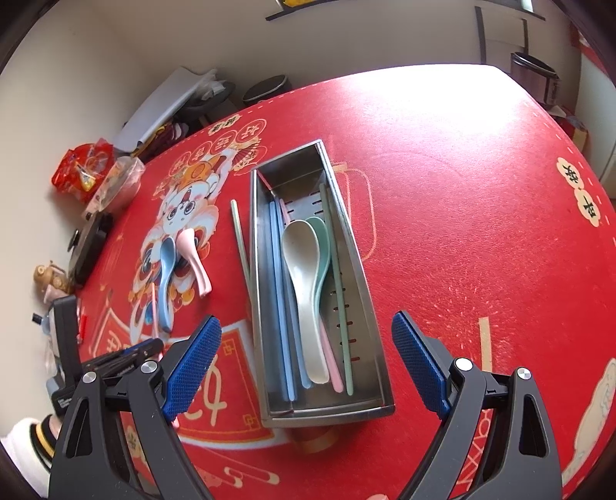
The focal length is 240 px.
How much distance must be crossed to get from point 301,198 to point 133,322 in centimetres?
33.8

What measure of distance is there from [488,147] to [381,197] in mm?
173

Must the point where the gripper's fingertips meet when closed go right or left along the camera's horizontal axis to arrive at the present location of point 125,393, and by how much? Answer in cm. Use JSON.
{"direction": "left", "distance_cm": 6.5}

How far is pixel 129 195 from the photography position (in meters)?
0.532

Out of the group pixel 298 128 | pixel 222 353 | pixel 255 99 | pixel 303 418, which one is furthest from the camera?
pixel 255 99

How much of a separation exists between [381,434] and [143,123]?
48.98 inches

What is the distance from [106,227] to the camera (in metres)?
0.539

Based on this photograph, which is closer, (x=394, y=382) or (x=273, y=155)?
(x=394, y=382)

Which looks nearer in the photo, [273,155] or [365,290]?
[365,290]

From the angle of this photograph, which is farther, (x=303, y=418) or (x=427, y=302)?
(x=427, y=302)

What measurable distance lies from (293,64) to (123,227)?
3.494ft

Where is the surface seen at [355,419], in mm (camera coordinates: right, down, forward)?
(33, 106, 124)

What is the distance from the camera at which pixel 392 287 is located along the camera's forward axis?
196mm

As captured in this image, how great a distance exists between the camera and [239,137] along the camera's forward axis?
43.3cm

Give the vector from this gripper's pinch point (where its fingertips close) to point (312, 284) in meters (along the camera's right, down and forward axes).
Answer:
(0.007, -0.013, 0.070)

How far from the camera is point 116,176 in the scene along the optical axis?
0.556 m

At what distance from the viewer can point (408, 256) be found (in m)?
0.202

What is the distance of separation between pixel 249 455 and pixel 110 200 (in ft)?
2.183

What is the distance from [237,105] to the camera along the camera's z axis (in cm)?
111.8

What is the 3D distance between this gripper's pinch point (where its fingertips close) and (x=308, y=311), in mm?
60

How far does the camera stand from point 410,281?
0.629 ft

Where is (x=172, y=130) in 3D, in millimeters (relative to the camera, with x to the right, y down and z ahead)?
(-543, -518, 777)

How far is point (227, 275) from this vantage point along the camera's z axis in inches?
10.77

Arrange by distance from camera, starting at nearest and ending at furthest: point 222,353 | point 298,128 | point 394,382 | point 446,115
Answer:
point 394,382, point 222,353, point 446,115, point 298,128

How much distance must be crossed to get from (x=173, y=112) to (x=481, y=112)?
1.073 meters

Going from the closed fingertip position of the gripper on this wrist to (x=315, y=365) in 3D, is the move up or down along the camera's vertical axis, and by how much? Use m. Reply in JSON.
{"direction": "down", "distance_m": 0.050}

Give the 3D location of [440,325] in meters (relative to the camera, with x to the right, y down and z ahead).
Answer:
(0.112, 0.057, 0.165)
